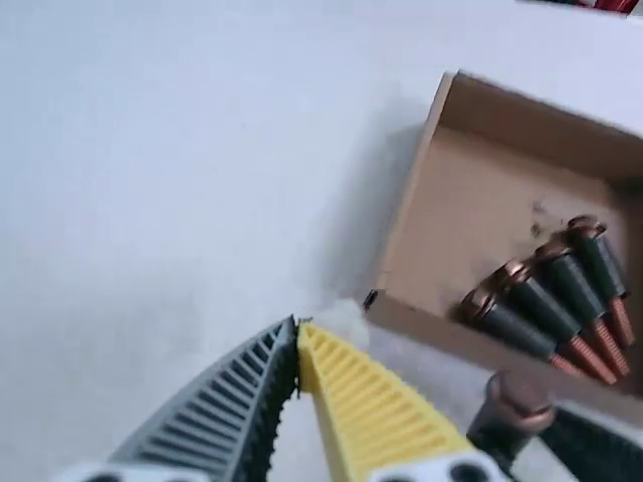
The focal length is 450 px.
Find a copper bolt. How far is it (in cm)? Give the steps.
Position in the image: (577, 345)
Opposite edges: (571, 339), (611, 383)
Span in pixels = √((611 - 571)² + (383 - 339)²) = 59 px
Actual span ≈ 2.9 cm
Depth = focal length · actual span / span in pixels = 450 · 2.9 / 59 = 22.1 cm
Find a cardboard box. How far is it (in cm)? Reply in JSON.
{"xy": [509, 165], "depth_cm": 30.3}
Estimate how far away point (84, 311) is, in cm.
21.0
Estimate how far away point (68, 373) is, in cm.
19.8
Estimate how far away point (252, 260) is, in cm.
23.0
